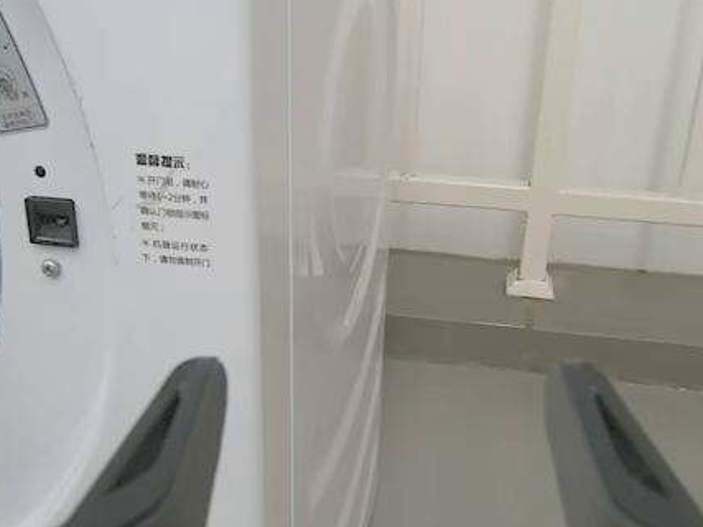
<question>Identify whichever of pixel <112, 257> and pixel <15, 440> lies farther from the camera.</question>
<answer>pixel <15, 440></answer>
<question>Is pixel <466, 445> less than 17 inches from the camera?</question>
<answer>nope</answer>
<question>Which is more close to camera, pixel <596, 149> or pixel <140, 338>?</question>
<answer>pixel <140, 338></answer>
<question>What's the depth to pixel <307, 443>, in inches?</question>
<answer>approximately 17.9 inches</answer>
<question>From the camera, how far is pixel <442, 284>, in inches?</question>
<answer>approximately 52.1 inches</answer>
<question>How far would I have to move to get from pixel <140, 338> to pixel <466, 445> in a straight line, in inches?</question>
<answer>approximately 29.4 inches</answer>
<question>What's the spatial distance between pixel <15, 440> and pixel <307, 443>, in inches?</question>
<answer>approximately 6.1 inches</answer>
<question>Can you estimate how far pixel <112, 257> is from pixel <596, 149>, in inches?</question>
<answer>approximately 43.5 inches</answer>
